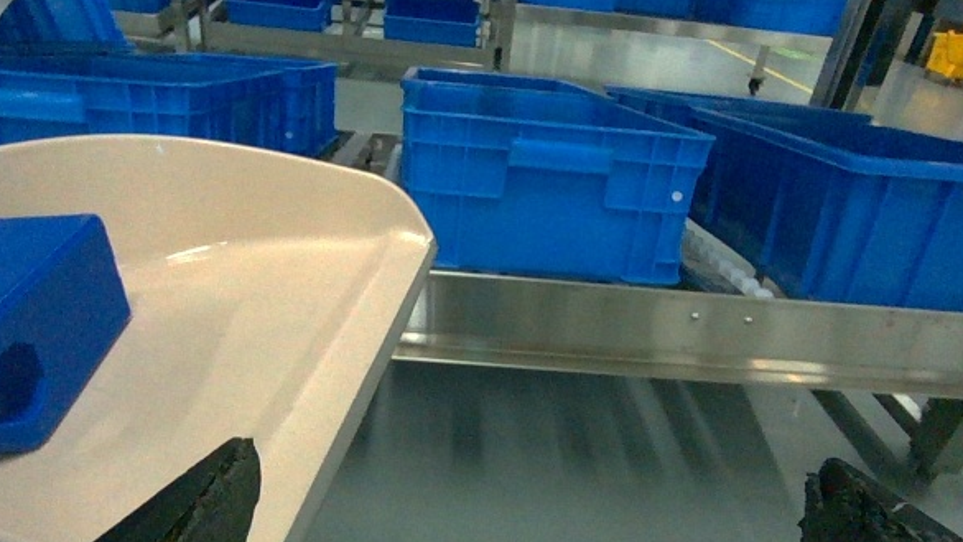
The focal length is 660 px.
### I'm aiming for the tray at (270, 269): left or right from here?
left

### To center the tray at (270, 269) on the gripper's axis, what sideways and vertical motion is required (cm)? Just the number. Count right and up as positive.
-9.8, -6.4

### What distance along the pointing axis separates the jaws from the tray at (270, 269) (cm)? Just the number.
20.8

